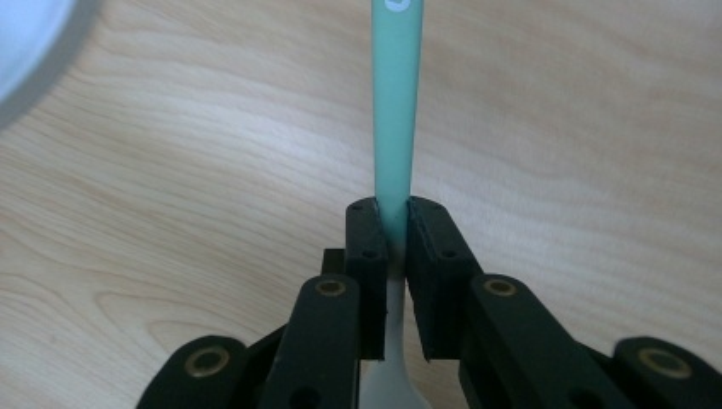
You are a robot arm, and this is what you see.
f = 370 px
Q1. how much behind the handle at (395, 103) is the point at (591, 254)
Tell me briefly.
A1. by 0.07 meters

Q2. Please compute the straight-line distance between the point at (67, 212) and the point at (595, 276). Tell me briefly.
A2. Roughly 0.24 meters in a straight line.

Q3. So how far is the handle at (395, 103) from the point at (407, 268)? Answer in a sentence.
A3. That's roughly 0.04 meters.

